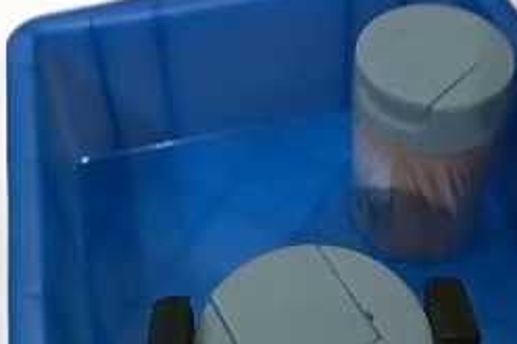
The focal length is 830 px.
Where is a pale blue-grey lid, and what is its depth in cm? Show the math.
Position in the image: (432, 74)
Edge pixels: (355, 79), (511, 79)
Span in the image = 511 - 355 = 156 px
Real span ≈ 4.6 cm
Depth = focal length · real span / span in the image = 830 · 4.6 / 156 = 24.5 cm
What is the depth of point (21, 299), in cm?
20.1
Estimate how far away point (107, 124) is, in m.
0.32
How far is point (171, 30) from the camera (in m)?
0.30
